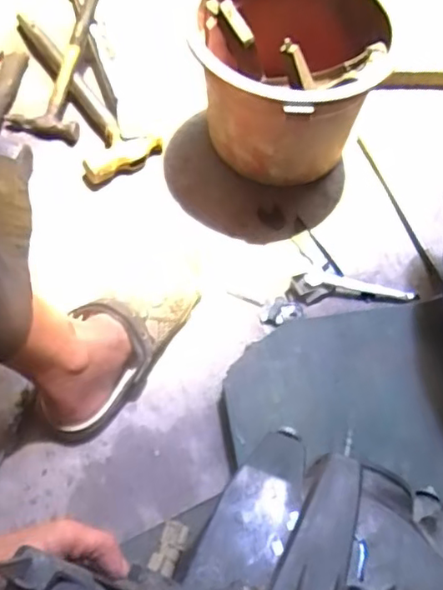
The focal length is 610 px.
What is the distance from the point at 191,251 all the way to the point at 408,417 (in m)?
0.343

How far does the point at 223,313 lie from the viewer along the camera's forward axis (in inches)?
30.28

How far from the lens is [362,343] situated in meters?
0.716

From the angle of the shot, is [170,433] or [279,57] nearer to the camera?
[170,433]

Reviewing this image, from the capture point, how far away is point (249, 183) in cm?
85.3

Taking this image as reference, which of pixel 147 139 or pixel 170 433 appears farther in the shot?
pixel 147 139

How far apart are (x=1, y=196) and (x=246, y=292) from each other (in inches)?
13.22

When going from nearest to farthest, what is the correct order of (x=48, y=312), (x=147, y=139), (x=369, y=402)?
(x=48, y=312), (x=369, y=402), (x=147, y=139)

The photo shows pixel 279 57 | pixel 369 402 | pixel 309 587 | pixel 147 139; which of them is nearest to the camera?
pixel 309 587

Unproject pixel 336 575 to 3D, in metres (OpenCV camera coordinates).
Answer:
(0.072, 0.173, 0.389)

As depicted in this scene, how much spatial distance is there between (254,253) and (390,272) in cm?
18.5

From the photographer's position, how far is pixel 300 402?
697mm

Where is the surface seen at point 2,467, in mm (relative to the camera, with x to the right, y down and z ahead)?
(-238, 187, 687)

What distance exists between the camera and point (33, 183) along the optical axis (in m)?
0.888

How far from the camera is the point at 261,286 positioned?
781 millimetres

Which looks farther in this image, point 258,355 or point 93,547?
point 258,355

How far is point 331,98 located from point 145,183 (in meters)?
0.320

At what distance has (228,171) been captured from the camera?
0.861m

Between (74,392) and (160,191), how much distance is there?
0.343m

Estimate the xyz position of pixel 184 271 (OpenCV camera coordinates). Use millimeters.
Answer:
(-48, -32, 795)

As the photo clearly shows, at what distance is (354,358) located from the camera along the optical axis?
71.0 cm

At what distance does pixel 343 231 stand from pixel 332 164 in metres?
0.101

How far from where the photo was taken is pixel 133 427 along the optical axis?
709mm
